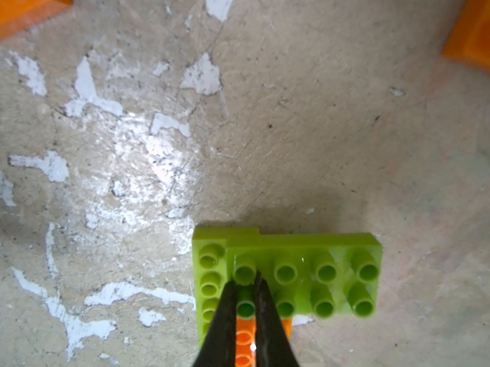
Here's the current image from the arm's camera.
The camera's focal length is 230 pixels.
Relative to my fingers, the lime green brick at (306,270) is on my right.
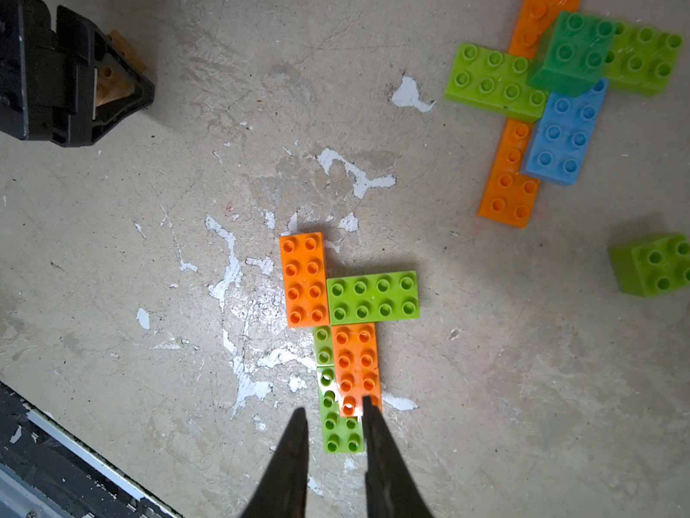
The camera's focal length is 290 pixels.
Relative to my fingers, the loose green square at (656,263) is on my right.
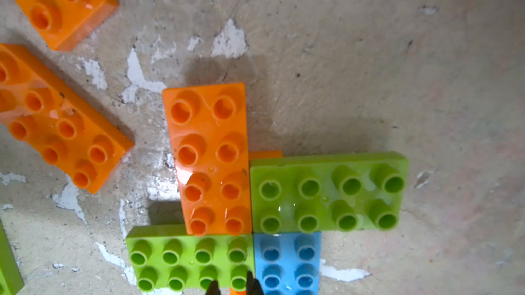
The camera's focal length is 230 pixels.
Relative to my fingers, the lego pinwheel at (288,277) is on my right.
